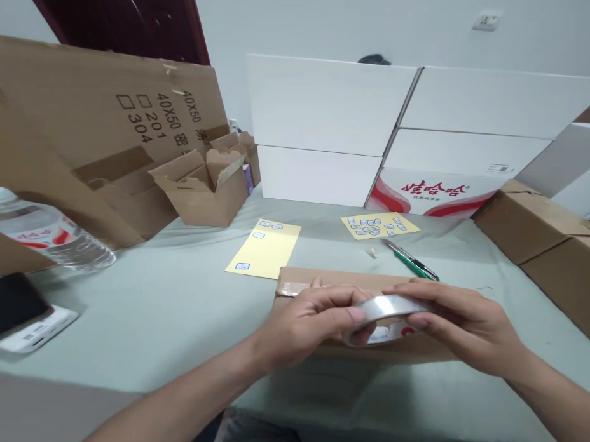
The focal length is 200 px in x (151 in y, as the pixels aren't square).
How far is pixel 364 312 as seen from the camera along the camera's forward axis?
0.148m

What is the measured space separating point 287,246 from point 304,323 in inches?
14.35

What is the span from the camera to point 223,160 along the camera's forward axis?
61.0 centimetres

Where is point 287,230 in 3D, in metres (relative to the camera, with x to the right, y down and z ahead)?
(-0.018, 0.032, 0.547)

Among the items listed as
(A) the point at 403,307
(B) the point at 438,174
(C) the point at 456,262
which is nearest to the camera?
(A) the point at 403,307

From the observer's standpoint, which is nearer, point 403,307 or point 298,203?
point 403,307

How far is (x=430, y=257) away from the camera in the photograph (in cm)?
48.6

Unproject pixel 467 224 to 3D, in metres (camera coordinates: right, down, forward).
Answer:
(0.547, 0.015, 0.594)

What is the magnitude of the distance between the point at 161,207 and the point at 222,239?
201 millimetres

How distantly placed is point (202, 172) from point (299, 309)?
2.033 feet

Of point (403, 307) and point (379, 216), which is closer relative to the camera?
point (403, 307)

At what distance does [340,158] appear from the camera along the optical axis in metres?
1.061

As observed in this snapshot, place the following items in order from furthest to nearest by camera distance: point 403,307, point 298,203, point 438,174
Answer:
point 298,203, point 438,174, point 403,307

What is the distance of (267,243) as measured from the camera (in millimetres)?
505

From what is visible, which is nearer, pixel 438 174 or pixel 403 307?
pixel 403 307

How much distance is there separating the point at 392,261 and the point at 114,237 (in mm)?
617

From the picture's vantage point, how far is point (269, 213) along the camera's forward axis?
611 millimetres

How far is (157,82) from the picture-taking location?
17.74 inches

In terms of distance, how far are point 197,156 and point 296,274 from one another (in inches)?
20.85

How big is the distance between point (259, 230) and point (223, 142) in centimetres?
40.2

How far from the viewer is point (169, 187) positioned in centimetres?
45.2

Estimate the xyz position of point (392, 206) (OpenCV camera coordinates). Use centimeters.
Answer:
(32.2, -6.2, 64.1)

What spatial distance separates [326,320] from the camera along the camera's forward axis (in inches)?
5.26
